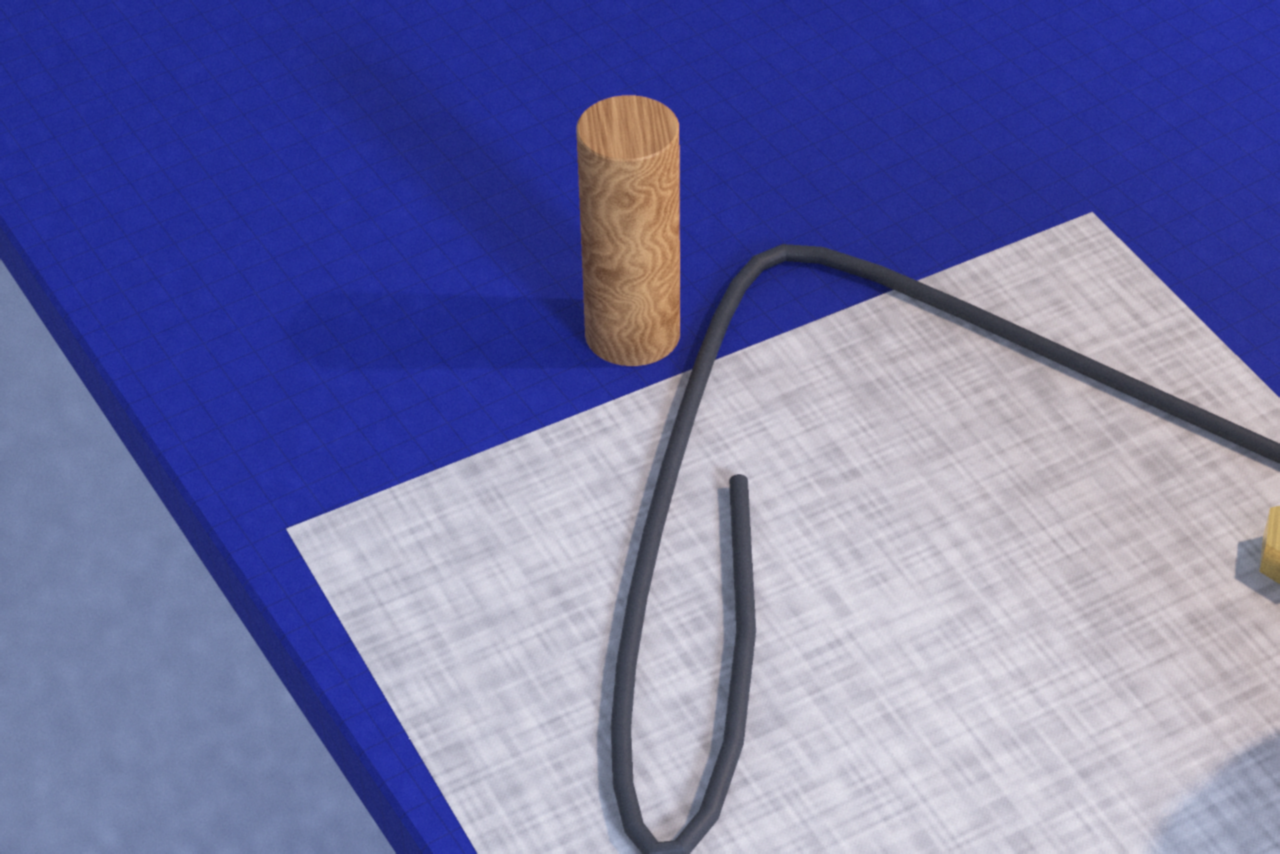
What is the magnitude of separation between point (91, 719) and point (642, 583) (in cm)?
109.7

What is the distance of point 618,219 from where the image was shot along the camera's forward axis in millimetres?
799

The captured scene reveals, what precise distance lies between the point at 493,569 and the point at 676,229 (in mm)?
125

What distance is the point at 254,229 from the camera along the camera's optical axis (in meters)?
0.90

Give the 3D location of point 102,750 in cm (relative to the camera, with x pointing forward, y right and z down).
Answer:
(176.8, -37.4, 22.5)

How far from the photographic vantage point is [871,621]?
769 millimetres

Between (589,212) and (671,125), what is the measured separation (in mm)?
39

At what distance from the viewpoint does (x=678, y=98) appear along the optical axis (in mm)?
943

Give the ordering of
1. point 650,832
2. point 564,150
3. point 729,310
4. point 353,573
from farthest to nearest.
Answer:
1. point 564,150
2. point 729,310
3. point 353,573
4. point 650,832

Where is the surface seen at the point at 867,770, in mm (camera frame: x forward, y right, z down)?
(731, 65, 99)

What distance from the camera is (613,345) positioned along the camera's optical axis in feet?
2.76

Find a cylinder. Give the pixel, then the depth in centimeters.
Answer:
[630,228], 80.1 centimeters

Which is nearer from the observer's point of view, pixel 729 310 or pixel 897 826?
pixel 897 826

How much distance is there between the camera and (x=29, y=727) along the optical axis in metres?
1.78

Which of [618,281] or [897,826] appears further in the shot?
[618,281]

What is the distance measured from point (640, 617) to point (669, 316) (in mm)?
119

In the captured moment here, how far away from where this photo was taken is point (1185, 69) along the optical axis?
0.95 metres

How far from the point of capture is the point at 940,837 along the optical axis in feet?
2.34
